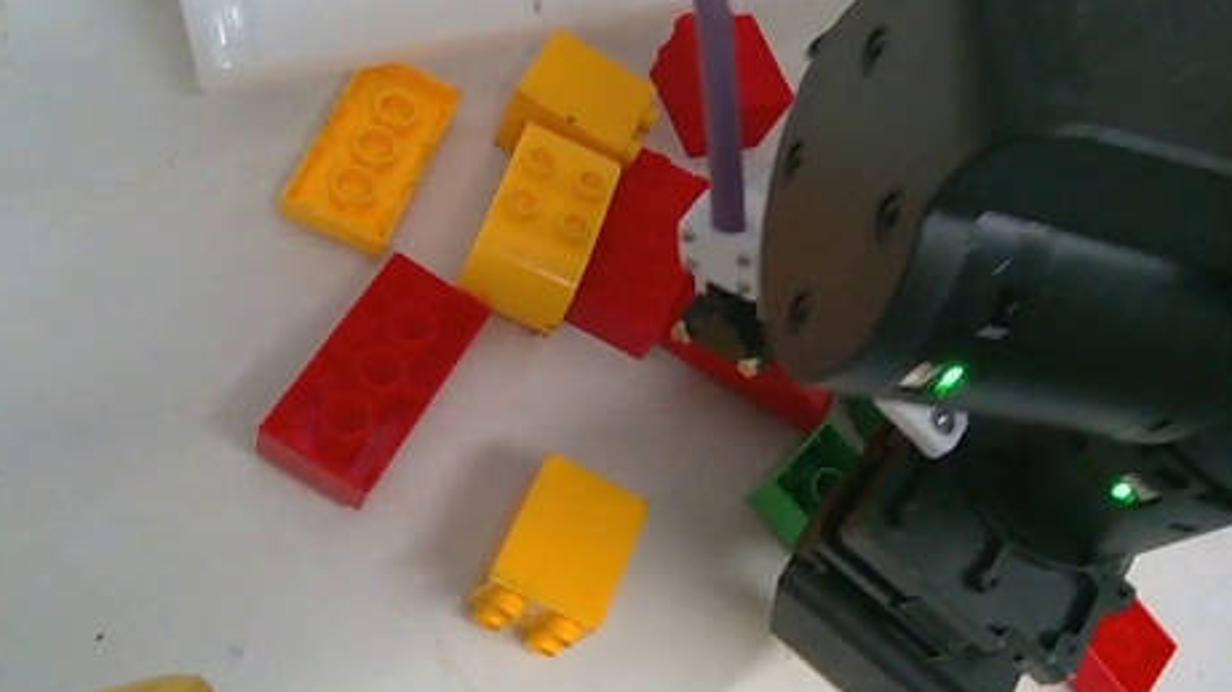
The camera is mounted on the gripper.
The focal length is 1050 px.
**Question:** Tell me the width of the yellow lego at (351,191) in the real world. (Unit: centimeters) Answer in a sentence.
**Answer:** From the image, the width of the yellow lego at (351,191) is estimated at 3.1 centimetres.

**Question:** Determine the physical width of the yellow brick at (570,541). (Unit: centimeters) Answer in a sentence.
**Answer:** The yellow brick at (570,541) is roughly 3.2 centimetres across.

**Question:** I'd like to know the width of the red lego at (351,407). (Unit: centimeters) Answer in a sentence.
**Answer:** The real width of the red lego at (351,407) is roughly 3.0 centimetres.

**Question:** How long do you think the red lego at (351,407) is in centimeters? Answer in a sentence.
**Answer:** Taking its longest dimension, the red lego at (351,407) measures about 6.4 centimetres.

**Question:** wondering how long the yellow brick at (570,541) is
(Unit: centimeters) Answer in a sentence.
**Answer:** At full length, the yellow brick at (570,541) measures close to 4.6 centimetres.

